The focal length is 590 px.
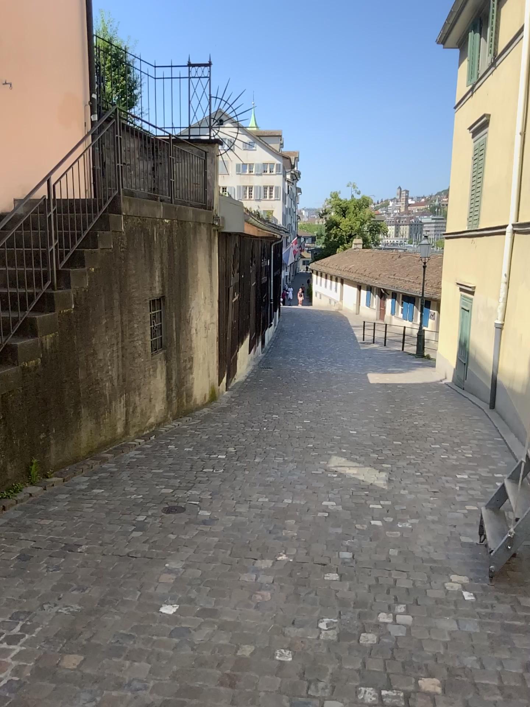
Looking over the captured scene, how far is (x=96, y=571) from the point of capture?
3.29m

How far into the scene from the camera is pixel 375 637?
2.66 metres

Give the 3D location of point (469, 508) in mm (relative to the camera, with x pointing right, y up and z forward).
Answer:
(1540, -1188, 4465)

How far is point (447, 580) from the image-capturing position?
326 cm

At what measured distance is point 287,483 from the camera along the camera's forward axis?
500 centimetres

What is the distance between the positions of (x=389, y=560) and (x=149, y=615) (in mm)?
1455

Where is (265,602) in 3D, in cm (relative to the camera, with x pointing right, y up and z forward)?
(-1, -126, 297)

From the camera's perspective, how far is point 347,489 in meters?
4.85

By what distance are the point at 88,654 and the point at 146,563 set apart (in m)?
0.91

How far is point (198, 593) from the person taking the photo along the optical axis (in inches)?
120

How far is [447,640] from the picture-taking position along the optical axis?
8.69ft

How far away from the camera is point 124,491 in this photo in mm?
4758

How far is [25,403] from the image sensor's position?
4.75 metres

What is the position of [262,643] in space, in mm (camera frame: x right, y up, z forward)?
(-17, -1289, 2600)

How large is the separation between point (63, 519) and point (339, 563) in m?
1.96
